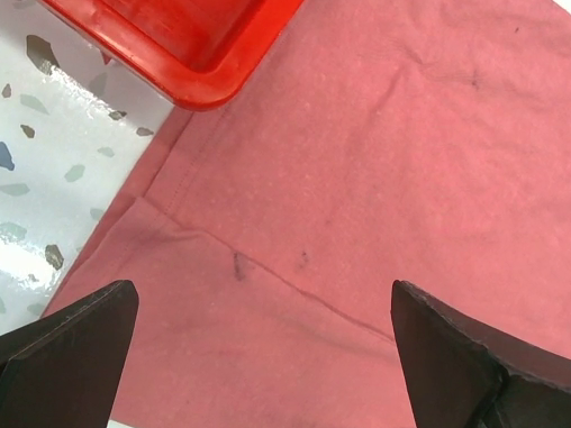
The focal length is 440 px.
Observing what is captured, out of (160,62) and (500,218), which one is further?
(500,218)

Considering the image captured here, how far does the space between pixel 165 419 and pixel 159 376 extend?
2.6cm

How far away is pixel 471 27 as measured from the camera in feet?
1.003

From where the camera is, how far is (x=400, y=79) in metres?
0.290

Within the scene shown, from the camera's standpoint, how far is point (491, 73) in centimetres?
31.3

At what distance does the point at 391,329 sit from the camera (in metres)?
0.297

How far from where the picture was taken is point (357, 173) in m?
0.284

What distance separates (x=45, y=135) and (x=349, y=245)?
18.6cm

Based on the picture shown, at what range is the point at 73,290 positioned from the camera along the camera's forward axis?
23.5 centimetres

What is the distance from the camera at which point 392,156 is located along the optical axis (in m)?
0.291

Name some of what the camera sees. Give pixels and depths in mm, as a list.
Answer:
- tray (200, 87): 175 mm

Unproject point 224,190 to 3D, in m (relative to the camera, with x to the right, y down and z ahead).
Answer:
(-0.036, -0.014, 0.258)

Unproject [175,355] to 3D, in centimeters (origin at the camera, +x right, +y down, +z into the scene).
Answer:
(-6.4, 8.3, 25.4)

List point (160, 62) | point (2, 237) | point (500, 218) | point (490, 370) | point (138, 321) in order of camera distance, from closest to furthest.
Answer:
point (490, 370), point (160, 62), point (2, 237), point (138, 321), point (500, 218)

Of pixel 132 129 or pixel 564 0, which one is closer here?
pixel 132 129

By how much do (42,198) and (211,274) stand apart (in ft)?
0.327

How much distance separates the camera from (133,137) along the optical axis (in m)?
0.241

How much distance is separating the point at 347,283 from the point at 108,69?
0.190m
